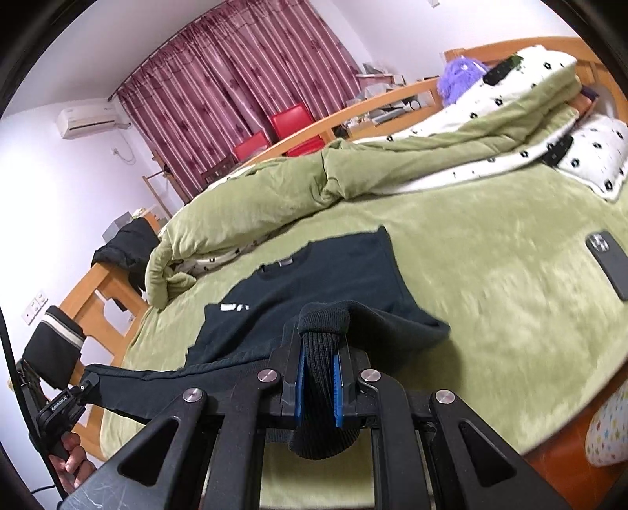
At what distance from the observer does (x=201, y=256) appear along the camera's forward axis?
0.860m

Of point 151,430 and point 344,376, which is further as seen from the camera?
point 344,376

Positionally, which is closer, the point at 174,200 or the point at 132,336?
the point at 132,336

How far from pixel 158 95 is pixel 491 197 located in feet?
9.871

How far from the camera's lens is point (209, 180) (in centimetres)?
223.5

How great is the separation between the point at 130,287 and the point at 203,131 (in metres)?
1.870

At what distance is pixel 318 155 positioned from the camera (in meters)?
0.778

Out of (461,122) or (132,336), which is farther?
(132,336)

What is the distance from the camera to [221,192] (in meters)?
0.824

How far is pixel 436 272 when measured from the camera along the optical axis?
365mm

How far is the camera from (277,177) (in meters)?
0.794

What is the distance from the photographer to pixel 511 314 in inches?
9.42

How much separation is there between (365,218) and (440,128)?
0.398 metres

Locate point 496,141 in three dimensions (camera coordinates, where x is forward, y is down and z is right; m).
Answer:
(0.456, -0.339, 0.477)

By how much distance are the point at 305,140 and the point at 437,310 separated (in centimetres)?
100.1

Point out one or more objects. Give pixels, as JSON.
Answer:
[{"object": "white air cooler", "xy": [87, 119]}, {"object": "dark sweater", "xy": [314, 274]}, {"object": "dark phone", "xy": [608, 262]}]

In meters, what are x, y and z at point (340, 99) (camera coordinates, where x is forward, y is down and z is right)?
(2.014, -1.696, 0.219)

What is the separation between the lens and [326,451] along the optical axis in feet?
0.297
